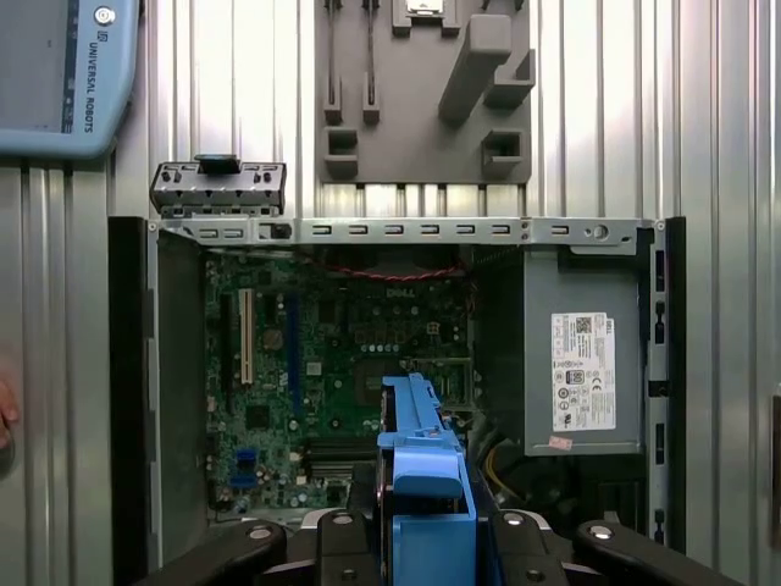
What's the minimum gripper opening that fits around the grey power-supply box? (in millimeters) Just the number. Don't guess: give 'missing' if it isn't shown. 78
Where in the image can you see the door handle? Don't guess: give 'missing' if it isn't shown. missing
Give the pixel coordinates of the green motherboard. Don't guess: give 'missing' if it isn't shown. (x=319, y=354)
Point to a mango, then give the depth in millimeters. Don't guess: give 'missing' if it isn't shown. missing
